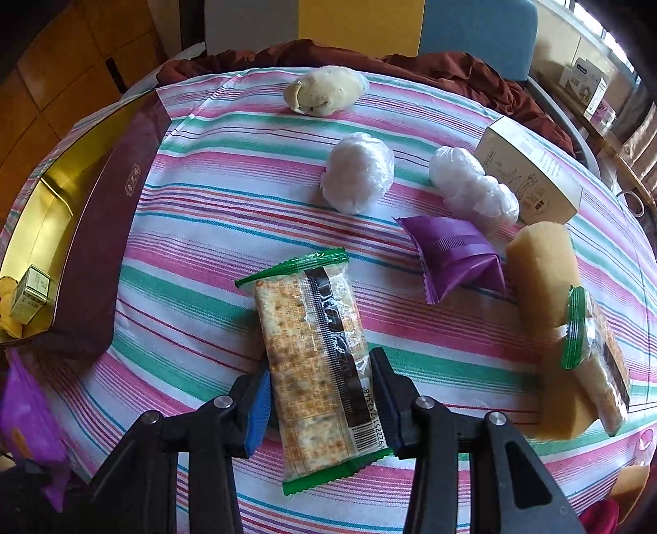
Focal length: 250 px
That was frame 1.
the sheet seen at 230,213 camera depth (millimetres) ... 157
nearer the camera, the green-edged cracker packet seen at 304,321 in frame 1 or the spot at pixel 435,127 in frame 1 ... green-edged cracker packet seen at 304,321 in frame 1
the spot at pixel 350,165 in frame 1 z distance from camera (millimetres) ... 145
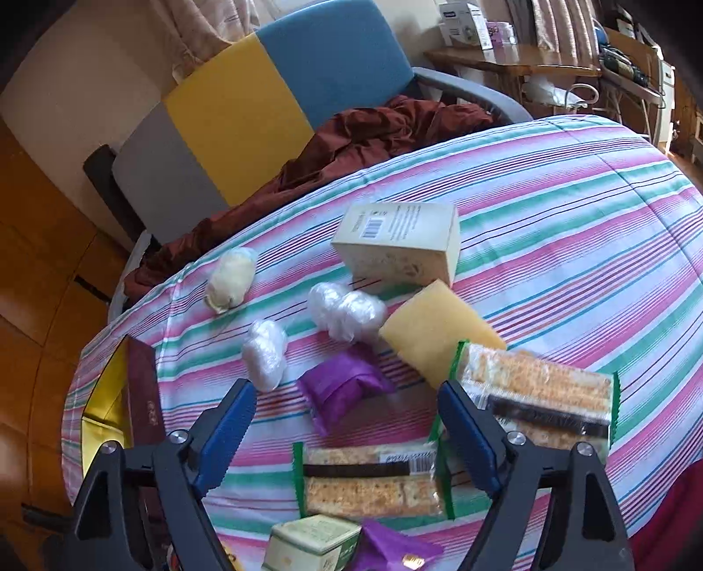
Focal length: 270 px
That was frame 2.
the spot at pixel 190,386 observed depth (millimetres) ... 267
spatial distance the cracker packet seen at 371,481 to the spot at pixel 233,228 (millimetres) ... 401
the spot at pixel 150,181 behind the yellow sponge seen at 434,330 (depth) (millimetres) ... 564
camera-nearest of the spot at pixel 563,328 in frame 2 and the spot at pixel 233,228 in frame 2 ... spot at pixel 563,328 in frame 2
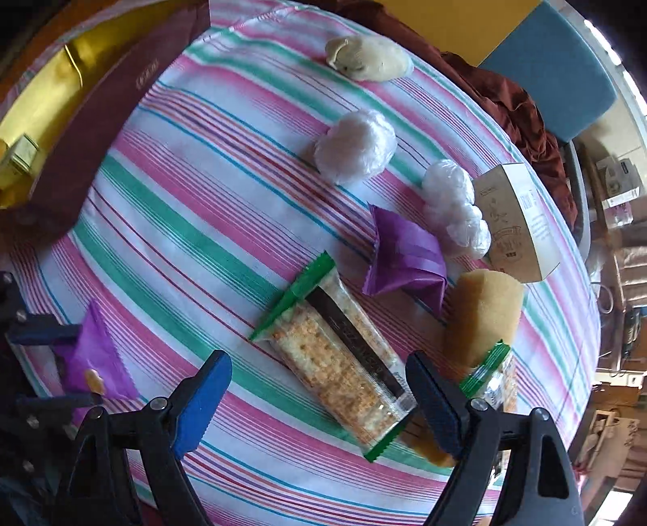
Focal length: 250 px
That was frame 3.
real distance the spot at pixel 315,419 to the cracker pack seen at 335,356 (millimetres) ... 47
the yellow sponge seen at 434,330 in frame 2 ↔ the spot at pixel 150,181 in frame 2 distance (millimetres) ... 1074
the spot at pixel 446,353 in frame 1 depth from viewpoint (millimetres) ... 122
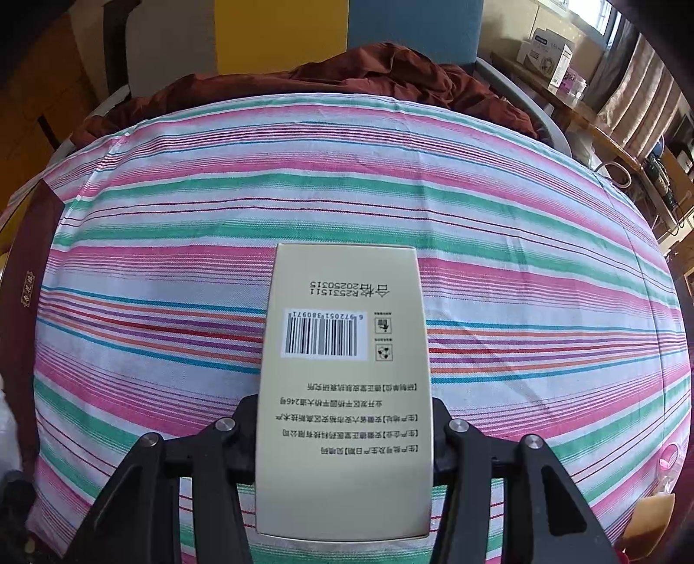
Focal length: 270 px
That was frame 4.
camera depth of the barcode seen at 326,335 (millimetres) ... 80
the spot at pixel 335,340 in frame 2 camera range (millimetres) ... 212
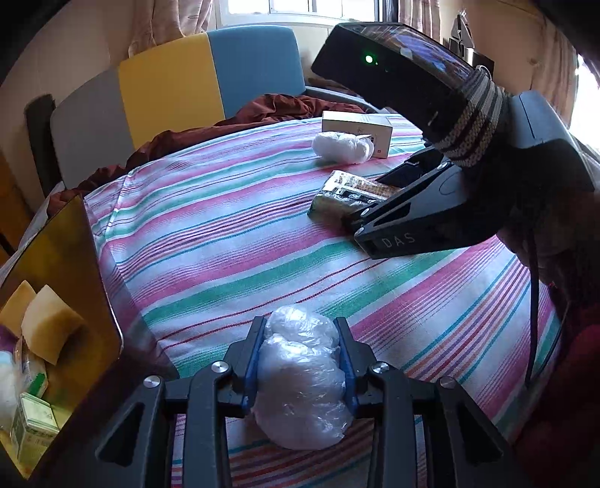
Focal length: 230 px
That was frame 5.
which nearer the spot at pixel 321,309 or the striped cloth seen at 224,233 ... spot at pixel 321,309
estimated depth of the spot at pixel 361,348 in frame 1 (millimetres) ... 103
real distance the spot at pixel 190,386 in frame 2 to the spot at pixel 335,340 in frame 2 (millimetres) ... 193
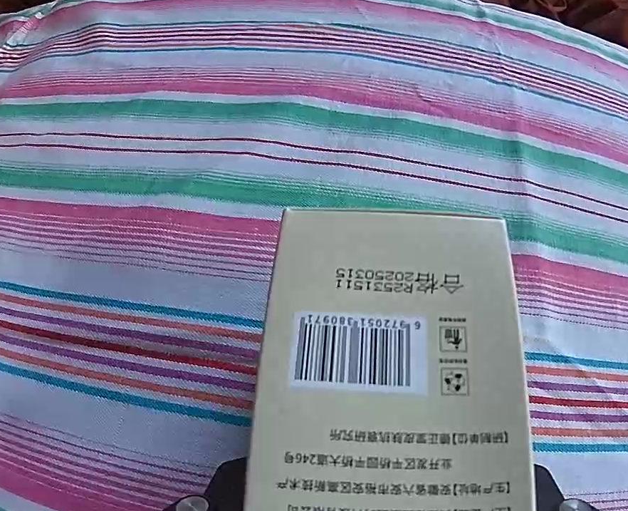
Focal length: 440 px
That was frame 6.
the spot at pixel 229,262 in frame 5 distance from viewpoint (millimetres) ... 166
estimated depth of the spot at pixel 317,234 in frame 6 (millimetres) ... 96
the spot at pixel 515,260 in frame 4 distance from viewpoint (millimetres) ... 155
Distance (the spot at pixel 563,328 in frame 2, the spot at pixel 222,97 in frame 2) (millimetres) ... 959
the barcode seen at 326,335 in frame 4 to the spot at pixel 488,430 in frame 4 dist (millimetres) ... 104
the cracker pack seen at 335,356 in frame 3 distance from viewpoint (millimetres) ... 128
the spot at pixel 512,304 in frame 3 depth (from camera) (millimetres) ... 141
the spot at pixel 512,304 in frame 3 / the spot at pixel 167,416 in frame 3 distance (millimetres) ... 210
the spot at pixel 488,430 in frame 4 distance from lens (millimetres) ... 112
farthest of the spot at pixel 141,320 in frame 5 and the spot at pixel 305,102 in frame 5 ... spot at pixel 305,102 in frame 5
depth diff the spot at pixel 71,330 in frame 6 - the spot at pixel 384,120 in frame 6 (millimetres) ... -52
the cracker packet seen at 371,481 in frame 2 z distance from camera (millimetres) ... 141
